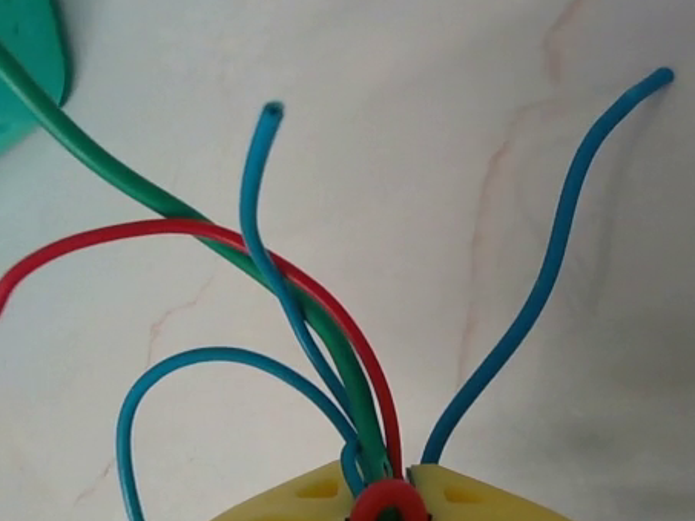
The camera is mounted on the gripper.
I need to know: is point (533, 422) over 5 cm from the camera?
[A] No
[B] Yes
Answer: B
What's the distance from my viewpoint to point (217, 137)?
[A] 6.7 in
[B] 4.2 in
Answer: A
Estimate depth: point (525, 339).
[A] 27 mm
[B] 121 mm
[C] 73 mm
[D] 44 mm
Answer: B
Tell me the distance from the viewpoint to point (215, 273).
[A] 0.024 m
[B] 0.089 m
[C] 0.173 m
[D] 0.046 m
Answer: C
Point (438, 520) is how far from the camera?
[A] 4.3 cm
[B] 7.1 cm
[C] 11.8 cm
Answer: B
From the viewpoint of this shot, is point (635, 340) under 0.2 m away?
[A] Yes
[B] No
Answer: A
